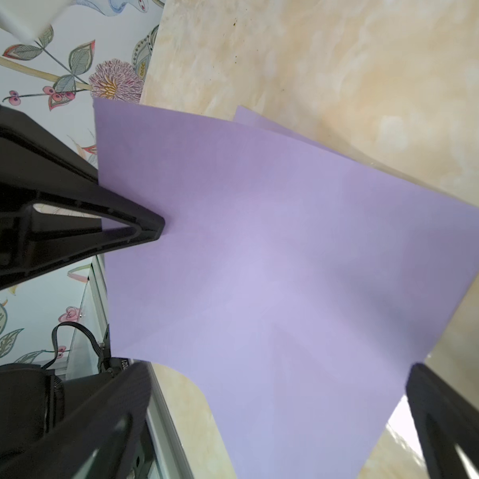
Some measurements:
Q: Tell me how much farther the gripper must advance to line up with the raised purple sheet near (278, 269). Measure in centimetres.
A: 8.1
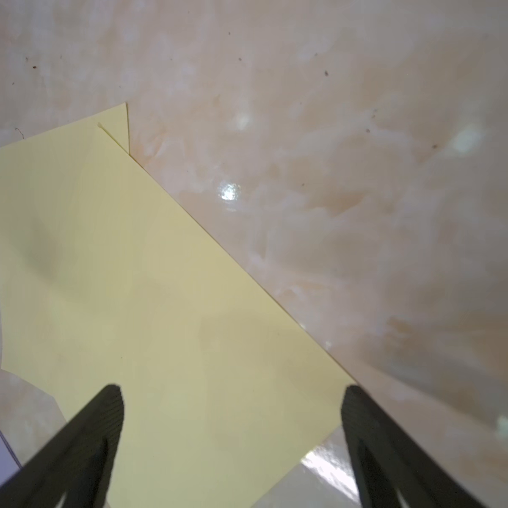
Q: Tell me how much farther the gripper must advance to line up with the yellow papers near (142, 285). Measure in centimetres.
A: 7.6
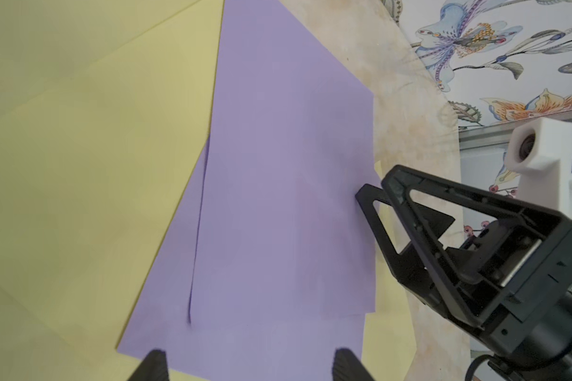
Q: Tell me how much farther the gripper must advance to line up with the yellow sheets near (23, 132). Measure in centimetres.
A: 4.4
